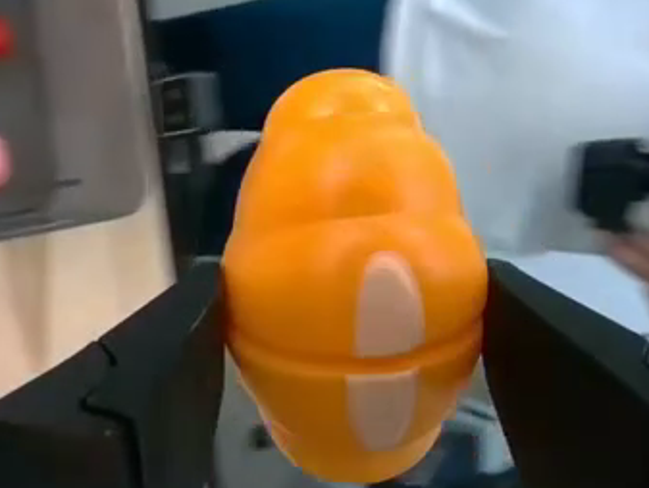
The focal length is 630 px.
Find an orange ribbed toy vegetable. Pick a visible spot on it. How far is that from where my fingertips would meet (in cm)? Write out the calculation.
Where the fingertips would meet: pixel (364, 296), depth ~ 11.0 cm
Orange ribbed toy vegetable: pixel (355, 265), depth ~ 8.7 cm
Forward = object depth - fingertip depth = 8.7 - 11.0 = -2.3 cm
Right of the fingertips ~ -0.3 cm
Down from the fingertips ~ -0.8 cm
Distance = sqrt(forward**2 + right**2 + down**2) = sqrt((-2.3)**2 + (-0.3)**2 + (-0.8)**2) = 2.5 cm
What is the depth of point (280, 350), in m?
0.092
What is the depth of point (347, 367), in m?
0.090
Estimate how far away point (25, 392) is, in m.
0.063
